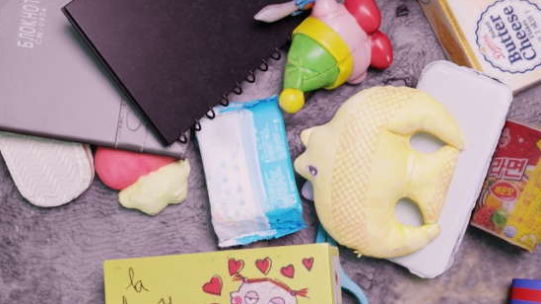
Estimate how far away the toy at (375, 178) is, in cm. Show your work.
Edges: (379, 85), (379, 258)
Actual span ≈ 16.4 cm
Apparent span = 258 − 85 = 173 px
Focal length ≈ 900 px
Distance = focal length × actual span ÷ apparent span = 900 × 16.4 ÷ 173 = 85.3 cm
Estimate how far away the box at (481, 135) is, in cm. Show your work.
Edges: (472, 69), (405, 268)
Actual span ≈ 20.8 cm
Apparent span = √((472 − 405)² + (268 − 69)²) = 210 px
Distance = focal length × actual span ÷ apparent span = 900 × 20.8 ÷ 210 = 89.1 cm
